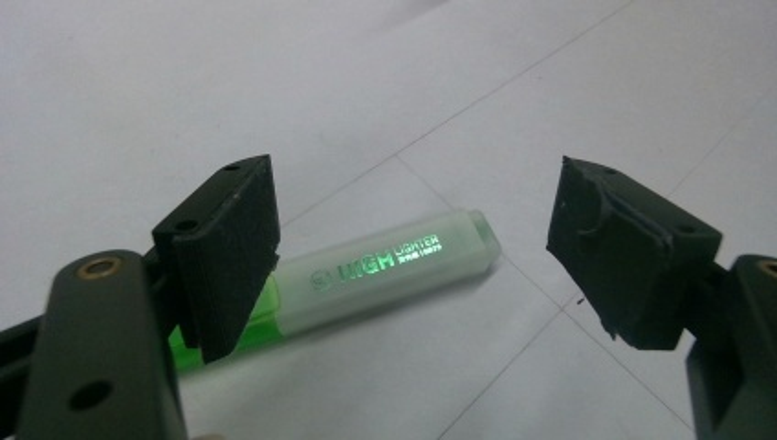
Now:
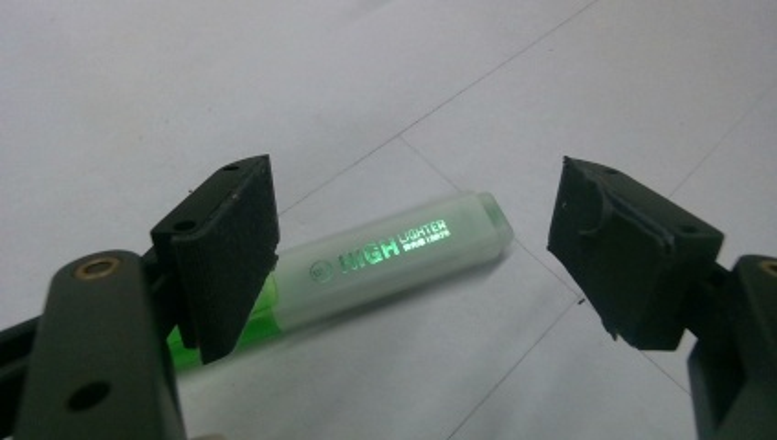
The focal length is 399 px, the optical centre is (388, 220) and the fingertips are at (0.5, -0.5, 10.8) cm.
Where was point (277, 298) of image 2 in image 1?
[279, 303]
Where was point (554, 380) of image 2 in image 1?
[537, 387]
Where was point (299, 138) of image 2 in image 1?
[302, 155]
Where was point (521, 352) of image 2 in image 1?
[507, 360]
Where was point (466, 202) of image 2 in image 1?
[457, 219]
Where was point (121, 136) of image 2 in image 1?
[134, 149]
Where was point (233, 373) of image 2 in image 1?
[235, 375]
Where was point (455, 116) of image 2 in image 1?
[449, 137]
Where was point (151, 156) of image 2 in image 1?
[161, 169]
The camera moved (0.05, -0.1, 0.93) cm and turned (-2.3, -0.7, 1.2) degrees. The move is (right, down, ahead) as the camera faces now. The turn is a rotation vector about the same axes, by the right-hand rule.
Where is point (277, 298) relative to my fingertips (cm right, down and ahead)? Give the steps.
Same point in image 1: (279, 303)
Lens distortion: small
Without the rotation = (279, 303) rotated by (2.3, 0.7, -1.2) degrees = (287, 288)
Shift in x = 287 - 277 = 10 px
Pixels from centre = 287 - 388 = -101 px
Depth = (focal length · move right - pixels from centre · move ahead) / shift = (399 · 0.05 - (-101) · 0.93) / 10 = (19.95 - (-93.93)) / 10 = 113.88 / 10 = 11.4 cm
Right of the camera = (x - centre x) · depth / focal length = (277 - 388) · 11.4 / 399 = -3.2 cm
Down from the camera = (y - centre y) · depth / focal length = (298 - 220) · 11.4 / 399 = 2.2 cm
From the fingertips = (right, down, depth) - fingertips = (-3.2, 2.2, 11.4) - (0.5, -0.5, 10.8) = (-3.7, 2.7, 0.6) cm
Would the fingertips close on that exact spot? no
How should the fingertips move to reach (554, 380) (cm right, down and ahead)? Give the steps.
Same point in image 1: (537, 387)
Lens distortion: small
Without the rotation = (537, 387) rotated by (2.3, 0.7, -1.2) degrees = (543, 366)
Shift in y = 366 - 380 = -14 px
Pixels from centre = 366 - 220 = 146 px
Depth = (focal length · move down - pixels from centre · move ahead) / shift = (399 · (-0.1) - 146 · 0.93) / (-14) = (-39.9 - 135.78) / (-14) = -175.68 / (-14) = 12.5 cm
Right of the camera = (x - centre x) · depth / focal length = (554 - 388) · 12.5 / 399 = 5.2 cm
Down from the camera = (y - centre y) · depth / focal length = (380 - 220) · 12.5 / 399 = 5.0 cm
From the fingertips = (right, down, depth) - fingertips = (5.2, 5.0, 12.5) - (0.5, -0.5, 10.8) = (4.7, 5.5, 1.7) cm
Would the fingertips close on that exact spot? no
